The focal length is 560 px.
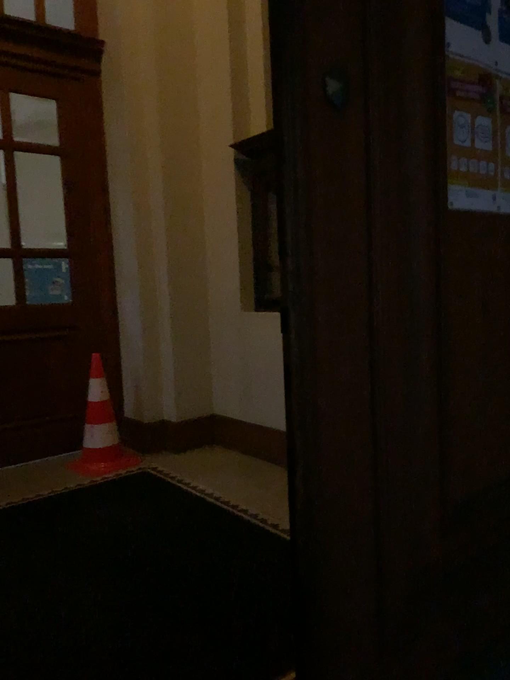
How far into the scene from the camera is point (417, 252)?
1064 millimetres

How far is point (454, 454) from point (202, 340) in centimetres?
295

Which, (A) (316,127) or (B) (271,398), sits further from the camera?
(B) (271,398)

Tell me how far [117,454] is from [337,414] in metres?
3.07

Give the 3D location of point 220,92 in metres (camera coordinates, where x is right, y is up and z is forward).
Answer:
(-0.22, 1.61, 3.78)

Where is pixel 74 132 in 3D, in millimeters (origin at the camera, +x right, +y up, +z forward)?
(-1255, 1396, 3930)

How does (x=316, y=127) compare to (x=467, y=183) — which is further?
(x=467, y=183)

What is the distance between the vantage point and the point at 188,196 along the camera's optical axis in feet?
12.8

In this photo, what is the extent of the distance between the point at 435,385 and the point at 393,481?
0.67 feet

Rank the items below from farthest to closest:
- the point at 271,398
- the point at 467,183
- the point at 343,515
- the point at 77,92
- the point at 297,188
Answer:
the point at 77,92, the point at 271,398, the point at 467,183, the point at 343,515, the point at 297,188

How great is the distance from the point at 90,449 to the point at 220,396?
972 millimetres

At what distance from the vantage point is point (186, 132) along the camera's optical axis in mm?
3873

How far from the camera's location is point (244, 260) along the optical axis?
378 centimetres

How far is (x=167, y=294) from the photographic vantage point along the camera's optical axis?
391cm

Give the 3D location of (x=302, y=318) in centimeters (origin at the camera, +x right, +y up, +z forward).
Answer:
(7, 2, 86)

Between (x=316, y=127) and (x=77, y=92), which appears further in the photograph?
(x=77, y=92)

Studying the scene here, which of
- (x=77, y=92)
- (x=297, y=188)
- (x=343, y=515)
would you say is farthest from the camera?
(x=77, y=92)

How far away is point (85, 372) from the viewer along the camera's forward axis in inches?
156

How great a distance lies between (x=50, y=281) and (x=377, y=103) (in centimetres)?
331

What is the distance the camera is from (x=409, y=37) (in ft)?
3.38

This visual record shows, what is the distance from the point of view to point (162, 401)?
3.99 m

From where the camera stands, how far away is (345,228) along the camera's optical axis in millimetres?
951

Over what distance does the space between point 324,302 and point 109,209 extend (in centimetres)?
345
